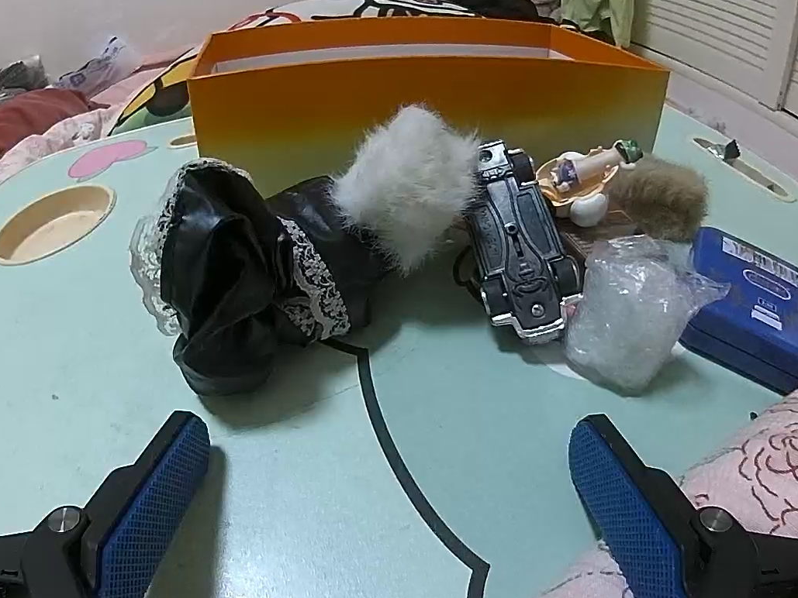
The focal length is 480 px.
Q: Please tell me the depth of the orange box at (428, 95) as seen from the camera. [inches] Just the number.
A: 7.3
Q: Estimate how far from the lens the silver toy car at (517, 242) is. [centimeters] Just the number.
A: 14.5
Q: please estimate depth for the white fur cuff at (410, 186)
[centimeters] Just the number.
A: 13.6
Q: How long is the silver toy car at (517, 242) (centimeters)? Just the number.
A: 6.1
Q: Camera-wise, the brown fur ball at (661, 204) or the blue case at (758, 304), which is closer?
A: blue case
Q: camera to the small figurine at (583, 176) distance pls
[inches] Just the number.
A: 6.3
